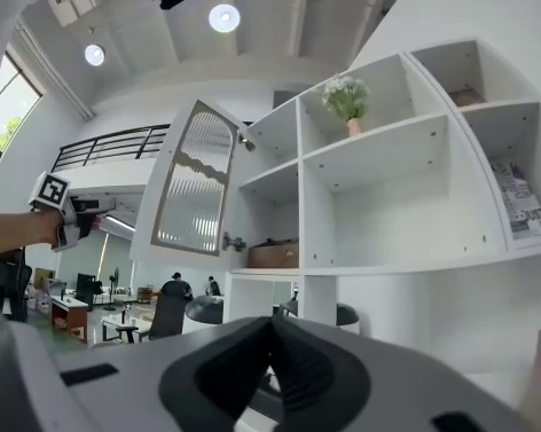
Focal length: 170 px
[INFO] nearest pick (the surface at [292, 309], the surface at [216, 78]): surface at [292, 309]
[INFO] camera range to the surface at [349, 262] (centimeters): 53
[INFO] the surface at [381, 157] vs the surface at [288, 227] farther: surface at [288, 227]
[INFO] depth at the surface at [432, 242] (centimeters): 38
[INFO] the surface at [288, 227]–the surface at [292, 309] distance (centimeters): 84
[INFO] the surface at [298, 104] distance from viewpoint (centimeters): 57
